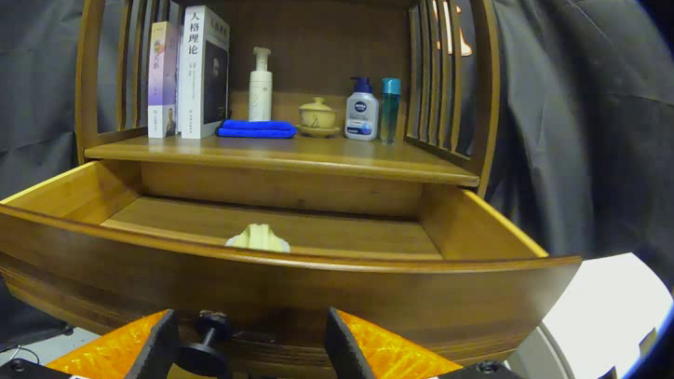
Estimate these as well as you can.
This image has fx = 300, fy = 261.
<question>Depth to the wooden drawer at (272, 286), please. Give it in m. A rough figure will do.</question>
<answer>0.14</answer>
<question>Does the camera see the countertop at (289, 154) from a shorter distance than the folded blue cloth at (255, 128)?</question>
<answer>yes</answer>
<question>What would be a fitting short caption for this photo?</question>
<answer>Open wooden drawer beneath a shelf of toiletries and books</answer>
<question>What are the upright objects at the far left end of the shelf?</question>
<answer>They are two books with Chinese characters on their spines.</answer>
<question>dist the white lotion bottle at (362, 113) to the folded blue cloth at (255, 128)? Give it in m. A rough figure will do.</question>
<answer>0.20</answer>
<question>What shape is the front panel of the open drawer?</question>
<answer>It is a wide panel that curves outward like a bow.</answer>
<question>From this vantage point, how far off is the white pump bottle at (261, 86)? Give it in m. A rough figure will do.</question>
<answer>0.53</answer>
